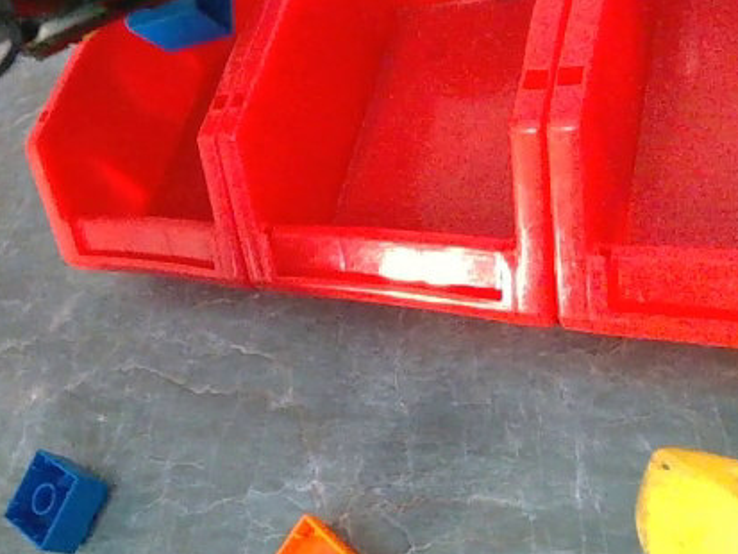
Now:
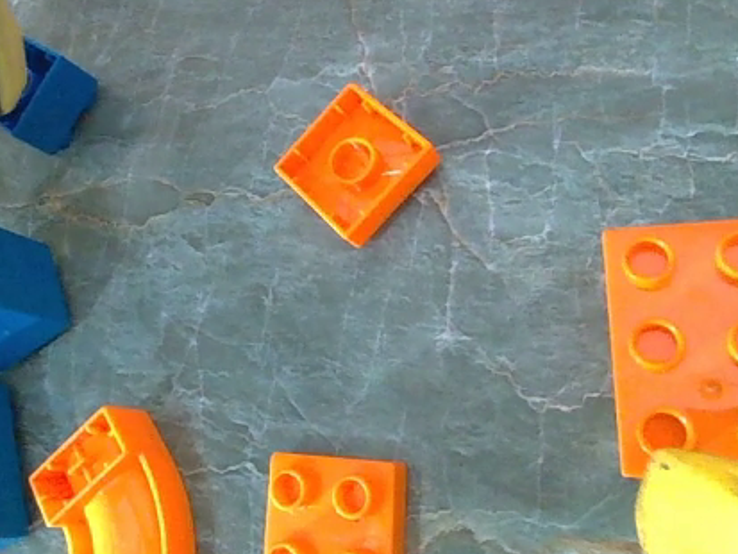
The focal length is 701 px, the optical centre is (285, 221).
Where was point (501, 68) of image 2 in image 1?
[415, 492]
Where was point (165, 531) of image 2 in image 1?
out of view
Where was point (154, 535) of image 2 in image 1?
out of view
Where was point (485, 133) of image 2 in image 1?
[410, 550]
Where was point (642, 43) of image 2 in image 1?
[511, 477]
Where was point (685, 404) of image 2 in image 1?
out of view
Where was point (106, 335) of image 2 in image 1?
out of view
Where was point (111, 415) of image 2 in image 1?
out of view
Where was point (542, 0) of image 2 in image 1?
[438, 435]
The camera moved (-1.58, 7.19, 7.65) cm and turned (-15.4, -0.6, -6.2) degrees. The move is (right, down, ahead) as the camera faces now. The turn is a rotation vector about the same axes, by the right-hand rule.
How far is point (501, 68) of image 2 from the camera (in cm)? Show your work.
Same point in image 1: (415, 492)
Lens distortion: small
With the camera's turn undone = (415, 492) rotated by (15.4, 0.6, 6.2) degrees = (396, 304)
Shift in y = 304 - 68 = 236 px
Pixels from centre = 304 - 221 = 83 px
Depth = (focal length * move down - pixels from centre * move ahead) / shift = (701 * 7.19 - 83 * 7.65) / 236 = (5040.19 - 634.95) / 236 = 4405.24 / 236 = 18.7 cm
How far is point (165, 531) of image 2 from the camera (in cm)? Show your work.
Same point in image 1: out of view, so can't triangulate
Depth by eye ≈ 17.4 cm
